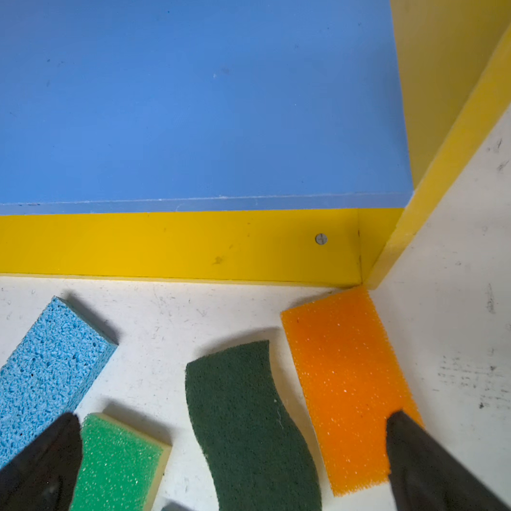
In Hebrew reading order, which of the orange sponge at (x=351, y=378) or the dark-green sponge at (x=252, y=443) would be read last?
the dark-green sponge
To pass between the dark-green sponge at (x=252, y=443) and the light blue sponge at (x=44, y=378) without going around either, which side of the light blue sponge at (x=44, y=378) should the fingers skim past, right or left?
right
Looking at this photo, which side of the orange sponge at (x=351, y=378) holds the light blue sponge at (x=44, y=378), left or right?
left
